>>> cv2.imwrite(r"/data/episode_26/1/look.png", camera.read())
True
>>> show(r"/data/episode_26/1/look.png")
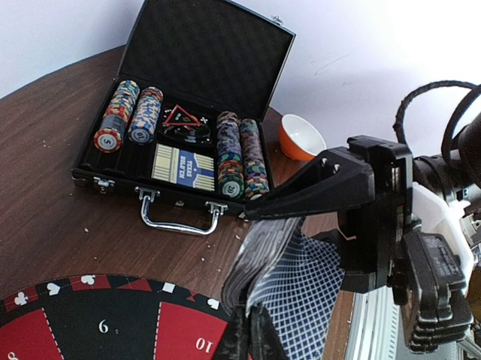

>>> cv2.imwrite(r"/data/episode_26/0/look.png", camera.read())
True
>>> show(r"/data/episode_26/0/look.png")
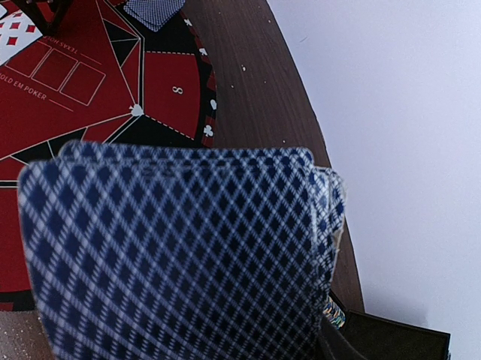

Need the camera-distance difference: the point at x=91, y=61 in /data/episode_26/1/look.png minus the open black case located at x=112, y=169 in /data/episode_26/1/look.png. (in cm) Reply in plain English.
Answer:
The point at x=91, y=61 in /data/episode_26/1/look.png sits 12.6 cm further back.
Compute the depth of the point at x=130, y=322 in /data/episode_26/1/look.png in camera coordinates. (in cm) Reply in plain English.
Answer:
About 22.3 cm.
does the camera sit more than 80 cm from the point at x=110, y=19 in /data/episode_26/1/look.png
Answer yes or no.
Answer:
no
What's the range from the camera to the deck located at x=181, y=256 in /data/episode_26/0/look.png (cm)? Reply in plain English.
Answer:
4.8 cm, roughly.
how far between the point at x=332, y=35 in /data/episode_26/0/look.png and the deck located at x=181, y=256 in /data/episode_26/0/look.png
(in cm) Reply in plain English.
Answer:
Roughly 54.7 cm.
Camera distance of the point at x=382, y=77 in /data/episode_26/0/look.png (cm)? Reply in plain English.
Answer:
It's 40.4 cm away.
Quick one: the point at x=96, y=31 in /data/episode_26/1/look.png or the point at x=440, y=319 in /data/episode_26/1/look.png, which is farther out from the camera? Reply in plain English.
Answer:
The point at x=96, y=31 in /data/episode_26/1/look.png lies farther out.
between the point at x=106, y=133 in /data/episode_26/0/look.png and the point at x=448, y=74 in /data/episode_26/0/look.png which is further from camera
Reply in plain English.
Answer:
The point at x=448, y=74 in /data/episode_26/0/look.png is further away.
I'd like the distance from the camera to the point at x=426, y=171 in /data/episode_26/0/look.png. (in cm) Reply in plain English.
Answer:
Looks like 37.6 cm.
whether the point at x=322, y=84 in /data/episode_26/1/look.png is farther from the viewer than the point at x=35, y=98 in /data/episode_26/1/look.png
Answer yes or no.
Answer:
yes
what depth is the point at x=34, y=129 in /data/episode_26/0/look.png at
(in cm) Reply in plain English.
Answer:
17.7 cm or so.
